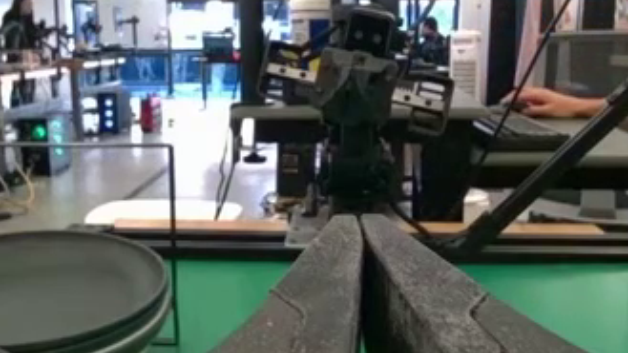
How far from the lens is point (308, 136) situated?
1094mm

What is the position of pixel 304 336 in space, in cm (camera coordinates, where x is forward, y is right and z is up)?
(6.5, -0.1, -1.7)

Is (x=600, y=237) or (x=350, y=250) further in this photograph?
(x=600, y=237)

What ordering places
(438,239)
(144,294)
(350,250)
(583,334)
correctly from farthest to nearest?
(438,239) > (583,334) > (144,294) > (350,250)

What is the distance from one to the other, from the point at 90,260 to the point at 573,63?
77.62 inches

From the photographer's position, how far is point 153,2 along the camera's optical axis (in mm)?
5086

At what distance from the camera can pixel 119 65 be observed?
5100 mm

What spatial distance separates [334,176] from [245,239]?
0.155 meters

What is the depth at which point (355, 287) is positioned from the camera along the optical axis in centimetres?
8.2

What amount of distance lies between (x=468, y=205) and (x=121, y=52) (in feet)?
14.812

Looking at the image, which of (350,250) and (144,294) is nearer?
(350,250)

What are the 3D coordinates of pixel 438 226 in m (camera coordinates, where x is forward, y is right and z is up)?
(0.876, 0.173, -0.069)

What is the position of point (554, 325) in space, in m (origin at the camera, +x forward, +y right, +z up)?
(0.598, 0.228, -0.141)

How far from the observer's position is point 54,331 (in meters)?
0.433

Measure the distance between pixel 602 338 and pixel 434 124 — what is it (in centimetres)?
24.9

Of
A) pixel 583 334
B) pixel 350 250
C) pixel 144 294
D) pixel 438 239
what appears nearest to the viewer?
pixel 350 250

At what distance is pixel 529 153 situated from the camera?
3.574ft

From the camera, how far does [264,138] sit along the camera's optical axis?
3.694 ft

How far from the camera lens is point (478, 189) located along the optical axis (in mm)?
1125

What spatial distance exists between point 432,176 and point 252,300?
531 mm

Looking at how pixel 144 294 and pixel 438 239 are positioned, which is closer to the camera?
pixel 144 294

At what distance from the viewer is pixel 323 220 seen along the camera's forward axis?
0.850 meters

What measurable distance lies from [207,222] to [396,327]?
0.813m
